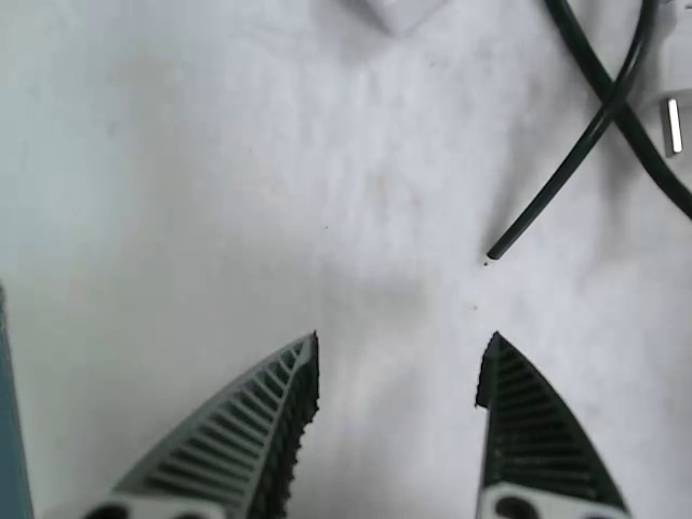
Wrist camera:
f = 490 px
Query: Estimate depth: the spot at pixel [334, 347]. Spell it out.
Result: one hundred fifty-nine millimetres
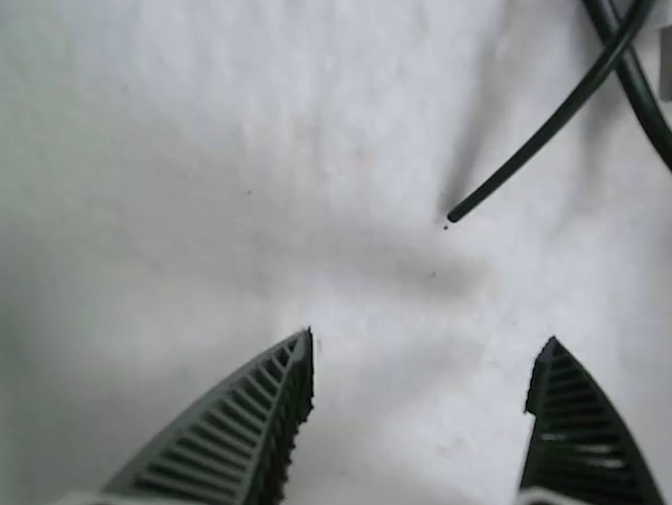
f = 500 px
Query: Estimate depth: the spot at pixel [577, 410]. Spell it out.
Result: ninety millimetres
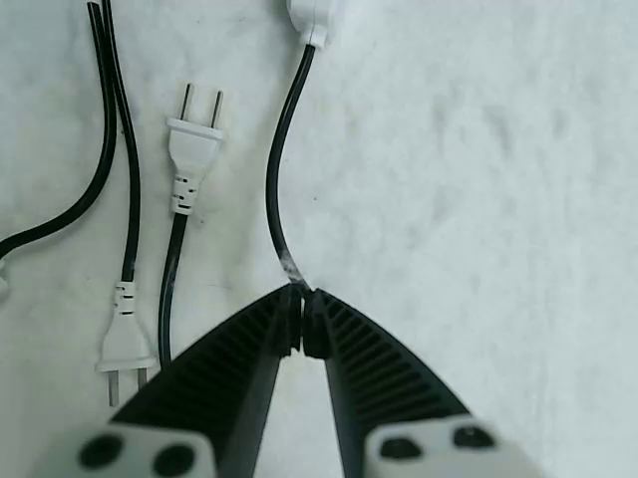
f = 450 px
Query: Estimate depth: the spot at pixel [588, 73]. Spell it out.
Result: one hundred eighty-three millimetres
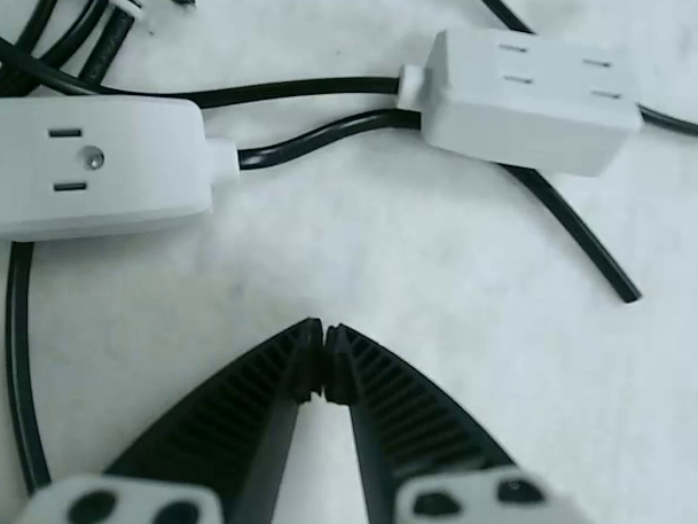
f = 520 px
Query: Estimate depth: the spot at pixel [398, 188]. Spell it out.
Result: one hundred forty-six millimetres
